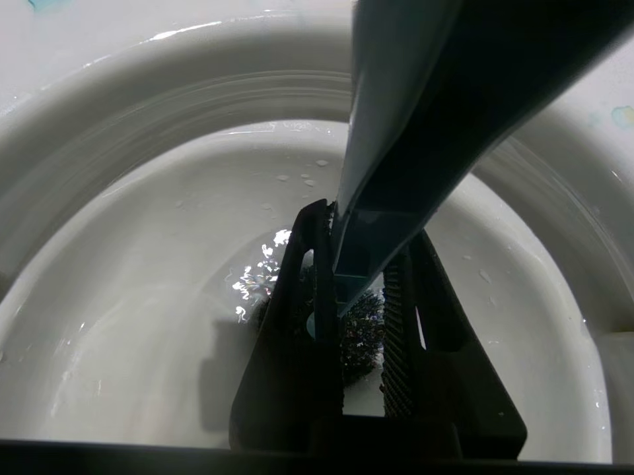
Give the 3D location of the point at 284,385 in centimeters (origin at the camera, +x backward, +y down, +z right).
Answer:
(-7.7, 2.7, -0.6)

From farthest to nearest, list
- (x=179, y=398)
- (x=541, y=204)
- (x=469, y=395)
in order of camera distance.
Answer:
(x=179, y=398), (x=541, y=204), (x=469, y=395)

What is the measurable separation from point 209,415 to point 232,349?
0.148 feet

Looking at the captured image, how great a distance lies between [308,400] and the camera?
75mm

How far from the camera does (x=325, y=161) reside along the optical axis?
224 millimetres

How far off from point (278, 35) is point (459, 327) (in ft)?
0.40

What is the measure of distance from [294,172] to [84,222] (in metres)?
0.10

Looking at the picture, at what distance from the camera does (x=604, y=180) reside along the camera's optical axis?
0.16m

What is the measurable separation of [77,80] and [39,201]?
0.180 feet

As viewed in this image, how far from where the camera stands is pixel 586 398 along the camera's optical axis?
0.21 m

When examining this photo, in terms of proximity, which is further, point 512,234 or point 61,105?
point 512,234

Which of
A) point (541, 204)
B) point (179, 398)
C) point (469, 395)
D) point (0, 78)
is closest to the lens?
point (469, 395)

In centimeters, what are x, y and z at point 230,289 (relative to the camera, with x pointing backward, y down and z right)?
(-28.5, 3.4, -5.7)

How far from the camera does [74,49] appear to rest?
0.14 metres

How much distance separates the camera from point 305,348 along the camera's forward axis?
0.08 metres

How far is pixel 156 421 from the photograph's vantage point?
264 mm

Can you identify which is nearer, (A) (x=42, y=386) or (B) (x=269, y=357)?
(B) (x=269, y=357)

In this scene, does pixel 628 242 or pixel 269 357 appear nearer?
pixel 269 357

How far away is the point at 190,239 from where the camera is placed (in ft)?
0.80

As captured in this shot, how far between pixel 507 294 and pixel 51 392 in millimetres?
249

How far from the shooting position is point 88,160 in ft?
0.55

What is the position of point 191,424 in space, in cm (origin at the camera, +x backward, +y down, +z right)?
(-27.5, 12.1, -8.1)

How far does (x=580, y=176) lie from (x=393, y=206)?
12.9 cm
